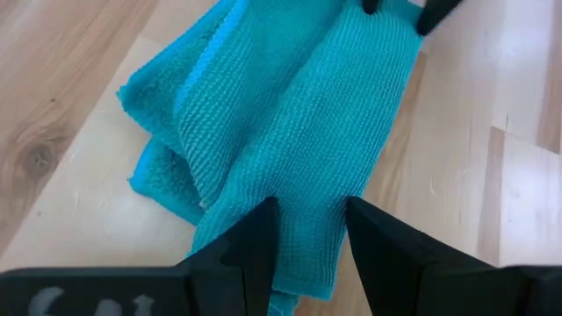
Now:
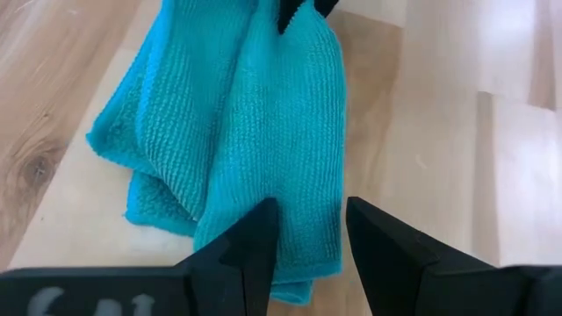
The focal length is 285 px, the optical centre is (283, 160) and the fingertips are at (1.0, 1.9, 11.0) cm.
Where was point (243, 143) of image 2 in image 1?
[277, 146]
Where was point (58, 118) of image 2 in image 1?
[65, 106]
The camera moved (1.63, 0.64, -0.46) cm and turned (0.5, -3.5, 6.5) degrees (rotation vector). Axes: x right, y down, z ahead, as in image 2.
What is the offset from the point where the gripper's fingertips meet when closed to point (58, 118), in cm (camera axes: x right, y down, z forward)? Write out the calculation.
Match in image 1: (65, 106)
Lens distortion: small
Corrected for the turn = (65, 106) rotated by (-0.5, 3.5, -6.5) degrees = (87, 134)
Disparity in x = 87 - 58 = 29 px
Pixels from centre = 87 - 283 = -196 px
Depth = (focal length * move right - pixels from centre * move ahead) / disparity = (285 * 1.63 - (-196) * (-0.46)) / 29 = (464.55 - 90.16) / 29 = 374.39 / 29 = 12.9 cm
Right of the camera = (x - centre x) * depth / focal length = (58 - 283) * 12.9 / 285 = -10.2 cm
Down from the camera = (y - centre y) * depth / focal length = (118 - 160) * 12.9 / 285 = -1.9 cm
From the fingertips = (right, down, depth) - fingertips = (-10.2, -1.9, 12.9) - (1.0, 1.9, 11.0) = (-11.2, -3.8, 1.9) cm
Would closing now pinch that exact spot? no
